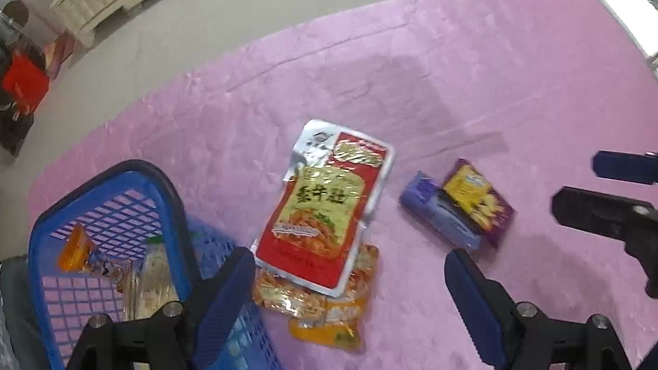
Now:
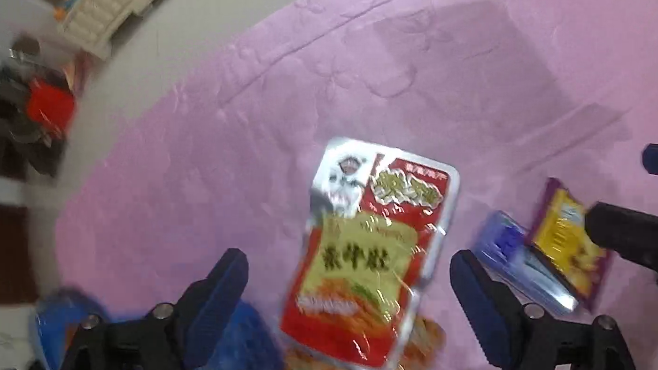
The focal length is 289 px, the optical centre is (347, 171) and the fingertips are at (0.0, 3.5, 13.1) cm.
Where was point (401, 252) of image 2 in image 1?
[352, 193]
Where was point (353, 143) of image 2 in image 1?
[325, 124]
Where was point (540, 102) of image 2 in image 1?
[456, 111]
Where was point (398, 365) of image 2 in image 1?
[347, 284]
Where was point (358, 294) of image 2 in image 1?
[319, 221]
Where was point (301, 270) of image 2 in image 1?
[279, 205]
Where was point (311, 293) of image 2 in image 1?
[285, 220]
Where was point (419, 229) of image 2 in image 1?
[365, 179]
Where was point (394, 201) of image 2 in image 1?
[350, 161]
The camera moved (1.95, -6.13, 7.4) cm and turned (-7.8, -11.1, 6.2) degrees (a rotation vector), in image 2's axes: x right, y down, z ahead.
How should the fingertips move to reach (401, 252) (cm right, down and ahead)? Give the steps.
Match in image 1: (352, 193)
Lens distortion: small
With the camera's turn undone = (352, 193) rotated by (7.8, 11.1, -6.2) degrees = (409, 150)
Parallax in y = 150 − 252 = -102 px
Pixels from centre = 150 − 171 = -21 px
Depth = (focal length × move down − pixels from centre × move ahead) ÷ parallax = (289 × (-6.13) − (-21) × 7.4) ÷ (-102) = (-1771.57 − (-155.4)) ÷ (-102) = -1616.17 ÷ (-102) = 15.8 cm
Right of the camera ≈ 3.1 cm
Down from the camera ≈ 4.6 cm
Offset = (right, down, depth) − fingertips = (3.1, 4.6, 15.8) − (0.0, 3.5, 13.1) = (3.1, 1.1, 2.7) cm
Between the fingers? no
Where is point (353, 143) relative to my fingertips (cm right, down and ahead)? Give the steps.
Match in image 1: (325, 124)
Lens distortion: small
With the camera's turn undone = (325, 124) rotated by (7.8, 11.1, -6.2) degrees = (374, 82)
Parallax in y = 82 − 143 = -61 px
Pixels from centre = 82 − 171 = -89 px
Depth = (focal length × move down − pixels from centre × move ahead) ÷ parallax = (289 × (-6.13) − (-89) × 7.4) ÷ (-61) = (-1771.57 − (-658.6)) ÷ (-61) = -1112.97 ÷ (-61) = 18.2 cm
Right of the camera = (x − centre x) × depth ÷ focal length = (353 − 347) × 18.2 ÷ 289 = 0.4 cm
Down from the camera = (y − centre y) × depth ÷ focal length = (143 − 171) × 18.2 ÷ 289 = -1.8 cm
Offset = (right, down, depth) − fingertips = (0.4, -1.8, 18.2) − (0.0, 3.5, 13.1) = (0.4, -5.3, 5.1) cm
Between the fingers? no
